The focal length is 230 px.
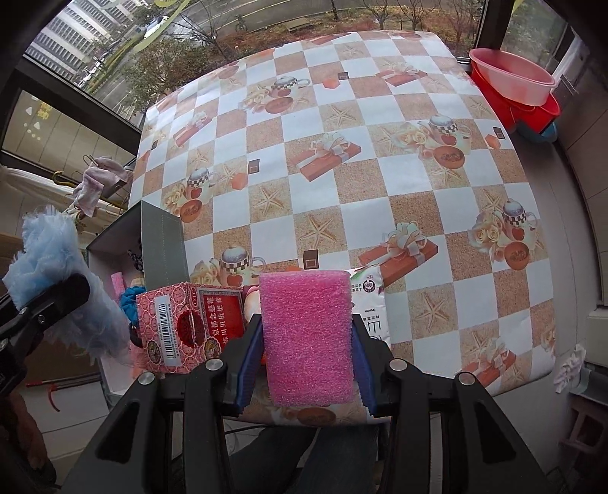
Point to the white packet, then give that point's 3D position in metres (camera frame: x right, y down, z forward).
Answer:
(372, 304), at (0.064, 0.043, 0.217)

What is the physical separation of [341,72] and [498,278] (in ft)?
1.422

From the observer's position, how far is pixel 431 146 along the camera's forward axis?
0.929ft

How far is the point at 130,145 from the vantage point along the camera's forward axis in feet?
2.597

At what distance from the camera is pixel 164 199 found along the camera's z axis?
383 millimetres

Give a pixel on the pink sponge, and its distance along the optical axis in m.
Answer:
[308, 334], 0.106 m

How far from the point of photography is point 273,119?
34.9 centimetres

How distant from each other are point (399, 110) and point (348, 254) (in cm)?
25.2

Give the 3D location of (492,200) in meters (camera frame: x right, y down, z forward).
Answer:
(0.268, -0.086, 0.251)

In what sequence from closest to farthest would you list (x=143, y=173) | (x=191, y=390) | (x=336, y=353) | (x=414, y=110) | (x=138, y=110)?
(x=191, y=390), (x=336, y=353), (x=414, y=110), (x=143, y=173), (x=138, y=110)

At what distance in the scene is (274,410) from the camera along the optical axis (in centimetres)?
27.6

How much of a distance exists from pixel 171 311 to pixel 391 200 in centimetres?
28.1

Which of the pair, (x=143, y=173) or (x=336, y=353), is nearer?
(x=336, y=353)

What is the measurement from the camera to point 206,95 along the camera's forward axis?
39.9cm

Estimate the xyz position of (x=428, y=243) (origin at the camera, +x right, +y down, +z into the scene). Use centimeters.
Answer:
(15.6, -2.1, 27.0)

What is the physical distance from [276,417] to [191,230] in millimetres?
318

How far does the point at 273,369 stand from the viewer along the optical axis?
106 millimetres

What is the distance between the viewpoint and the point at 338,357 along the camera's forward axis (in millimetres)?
105

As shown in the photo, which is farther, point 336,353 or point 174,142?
point 174,142
